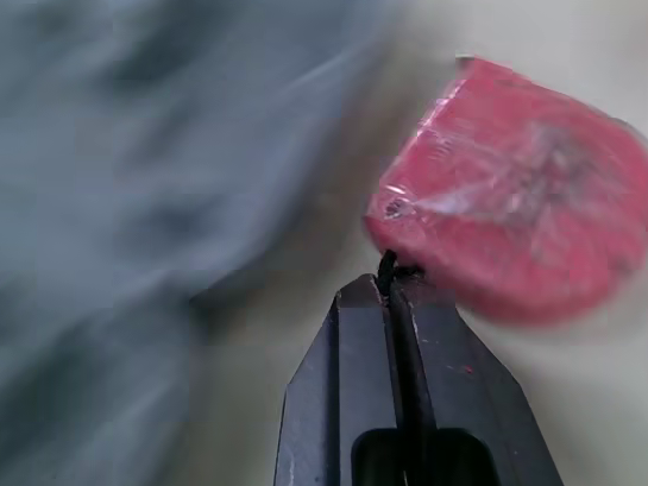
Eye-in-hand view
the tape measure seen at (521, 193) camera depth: 10.1 cm
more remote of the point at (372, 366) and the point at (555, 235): the point at (555, 235)
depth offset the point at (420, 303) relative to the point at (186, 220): -3.7 cm
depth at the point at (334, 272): 10.6 cm
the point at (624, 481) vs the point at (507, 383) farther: the point at (624, 481)
